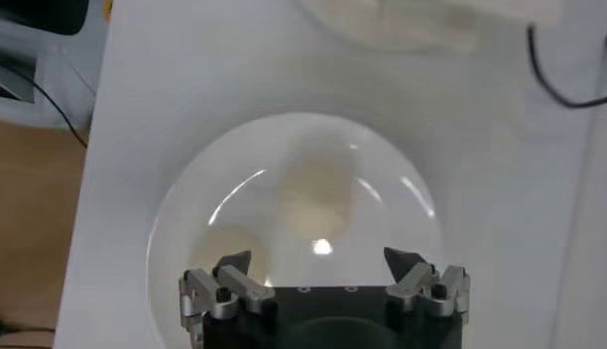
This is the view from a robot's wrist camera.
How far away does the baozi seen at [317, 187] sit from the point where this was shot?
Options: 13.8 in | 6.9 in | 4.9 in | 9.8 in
13.8 in
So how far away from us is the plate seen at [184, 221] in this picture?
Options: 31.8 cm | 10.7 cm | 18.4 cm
31.8 cm
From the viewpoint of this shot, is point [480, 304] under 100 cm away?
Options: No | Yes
Yes
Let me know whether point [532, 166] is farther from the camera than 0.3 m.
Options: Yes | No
Yes
